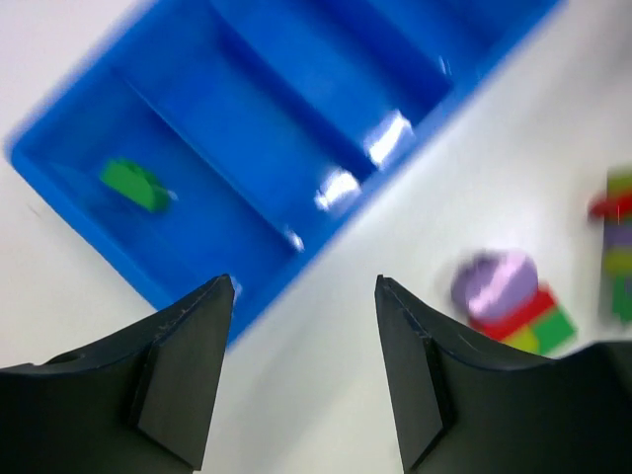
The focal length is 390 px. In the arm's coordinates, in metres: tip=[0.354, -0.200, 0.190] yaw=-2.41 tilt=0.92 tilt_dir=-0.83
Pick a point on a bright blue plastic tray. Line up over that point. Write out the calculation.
Bright blue plastic tray: at (273, 111)
Spot straight below the gripper: (315, 270)
Error right in the image ≈ -0.034 m
Error up in the image ≈ 0.134 m
Image right, in the arm's axes = (cos(yaw), sin(yaw)) = (cos(-2.41), sin(-2.41)) = (-0.744, -0.668)
Image up, in the arm's axes = (-sin(yaw), cos(yaw)) = (0.668, -0.744)
Move = error right · image right + error up · image up = -0.034 · (-0.744, -0.668) + 0.134 · (0.668, -0.744) = (0.115, -0.077) m
Target = tip + move = (0.354, -0.200) + (0.115, -0.077) = (0.469, -0.277) m
Distance to move = √(0.115² + (-0.077)²) = 0.138 m
Already lined up (within 0.02 m)? 0.138 ≥ 0.02, so no
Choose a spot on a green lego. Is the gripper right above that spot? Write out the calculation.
Green lego: at (130, 180)
Spot straight below the gripper: (315, 270)
Error right in the image ≈ -0.140 m
Error up in the image ≈ 0.071 m
Image right, in the arm's axes = (cos(yaw), sin(yaw)) = (cos(-2.41), sin(-2.41)) = (-0.744, -0.668)
Image up, in the arm's axes = (-sin(yaw), cos(yaw)) = (0.668, -0.744)
Move = error right · image right + error up · image up = -0.140 · (-0.744, -0.668) + 0.071 · (0.668, -0.744) = (0.152, 0.041) m
Target = tip + move = (0.354, -0.200) + (0.152, 0.041) = (0.506, -0.159) m
Distance to move = √(0.152² + 0.041²) = 0.157 m
Lined up (within 0.02 m)? 0.157 ≥ 0.02, so no
